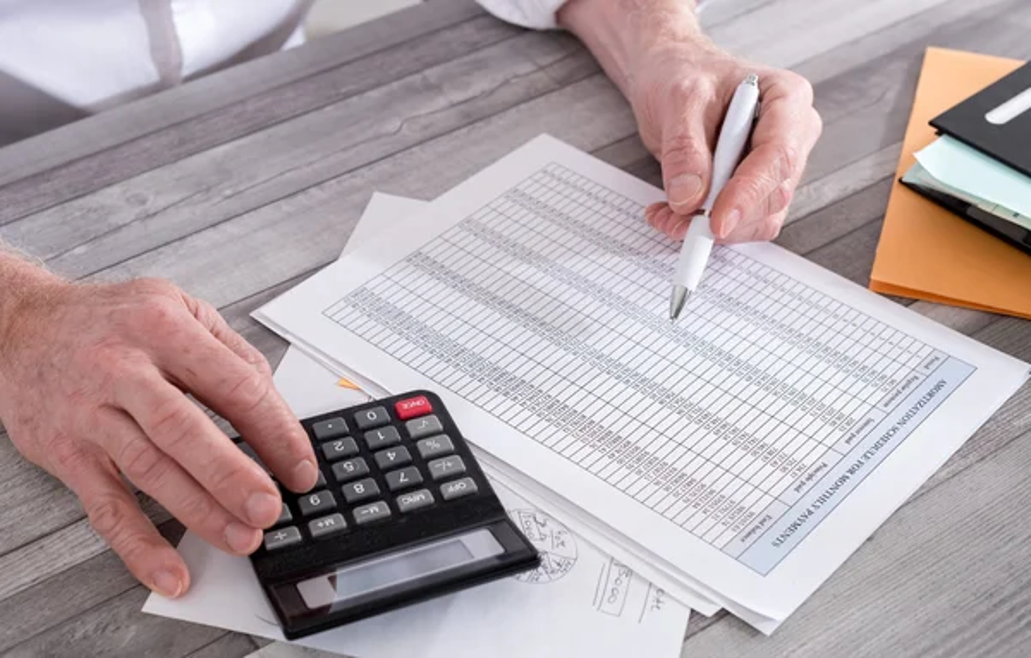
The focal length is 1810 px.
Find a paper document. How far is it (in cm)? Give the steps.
Location: (652, 390)
Opposite edges: (342, 261), (935, 468)
Size in pixels = √((935 - 342)² + (468 - 261)²) = 628 px
Actual size ≈ 29.1 cm
Depth = focal length × actual size / size in pixels = 1810 × 29.1 / 628 = 83.9 cm
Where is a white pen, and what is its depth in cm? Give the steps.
Location: (720, 177)
Opposite edges: (672, 318), (753, 74)
Size in pixels = √((753 - 672)² + (318 - 74)²) = 257 px
Actual size ≈ 12.8 cm
Depth = focal length × actual size / size in pixels = 1810 × 12.8 / 257 = 90.1 cm
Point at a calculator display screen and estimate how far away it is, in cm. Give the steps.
Location: (399, 569)
Opposite edges: (301, 597), (497, 540)
Size in pixels = √((497 - 301)² + (597 - 540)²) = 204 px
Actual size ≈ 8.2 cm
Depth = focal length × actual size / size in pixels = 1810 × 8.2 / 204 = 72.8 cm
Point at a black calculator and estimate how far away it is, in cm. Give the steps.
Location: (385, 517)
Opposite edges: (262, 586), (478, 466)
Size in pixels = √((478 - 262)² + (586 - 466)²) = 247 px
Actual size ≈ 10.2 cm
Depth = focal length × actual size / size in pixels = 1810 × 10.2 / 247 = 74.7 cm
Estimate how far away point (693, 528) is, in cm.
76.3
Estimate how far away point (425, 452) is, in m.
0.775
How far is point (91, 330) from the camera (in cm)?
78.1
